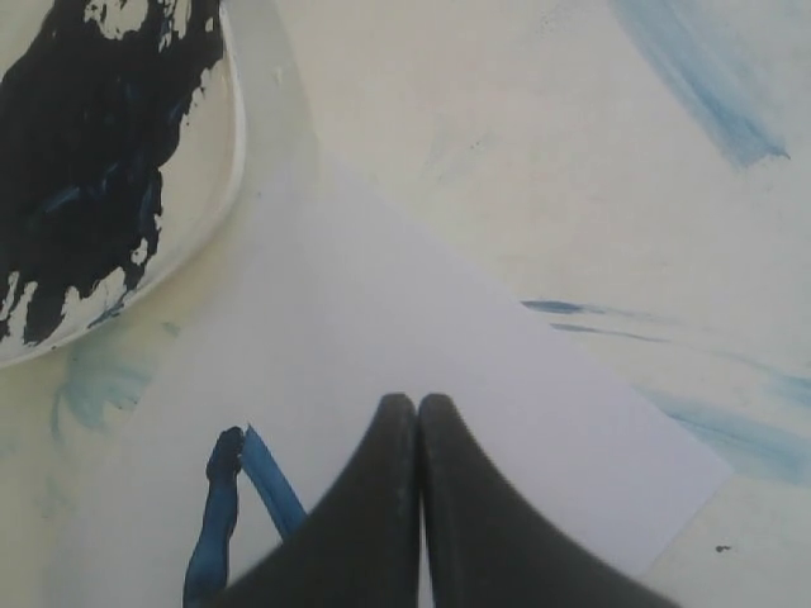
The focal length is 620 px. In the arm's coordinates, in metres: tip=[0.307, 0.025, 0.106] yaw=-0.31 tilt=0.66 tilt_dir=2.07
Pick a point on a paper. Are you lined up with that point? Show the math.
Paper: at (342, 309)
Where the gripper would land if lowered vertically: (545, 402)
Gap right in the picture ~ -0.080 m
Gap up in the picture ~ 0.030 m
Picture right, in the arm's axes = (cos(yaw), sin(yaw)) = (cos(-0.31), sin(-0.31)) = (0.952, -0.305)
Picture up, in the arm's axes = (-sin(yaw), cos(yaw)) = (0.305, 0.952)
Move = gap right * picture right + gap up * picture up = -0.080 * (0.952, -0.305) + 0.030 * (0.305, 0.952) = (-0.067, 0.053) m
Target = tip + move = (0.307, 0.025) + (-0.067, 0.053) = (0.240, 0.078) m
Distance to move = sqrt((-0.067)**2 + 0.053**2) = 0.085 m
Lined up (within 0.02 m)? 0.085 >= 0.02, so no
